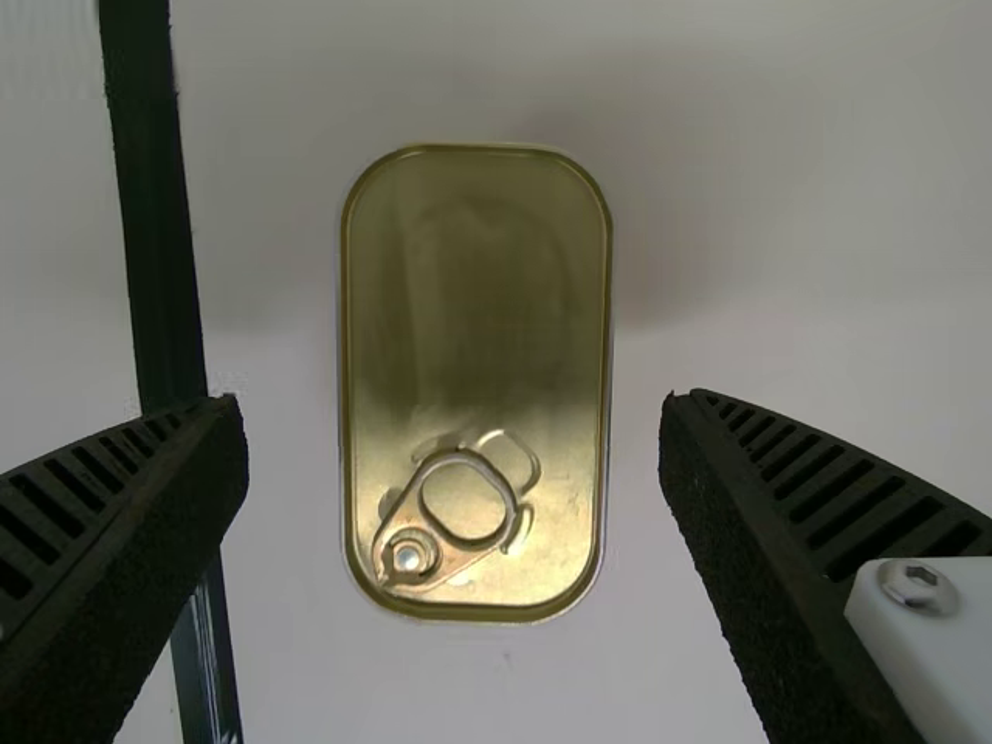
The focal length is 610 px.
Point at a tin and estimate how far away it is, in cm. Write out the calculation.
Location: (475, 310)
Edges: (475, 146), (475, 620)
Size in the image = 620 - 146 = 474 px
Real size ≈ 9.9 cm
Distance from the camera = focal length × real size / size in the image = 610 × 9.9 / 474 = 12.7 cm
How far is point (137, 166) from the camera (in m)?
0.165
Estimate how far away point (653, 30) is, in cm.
16.2
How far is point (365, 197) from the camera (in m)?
0.120
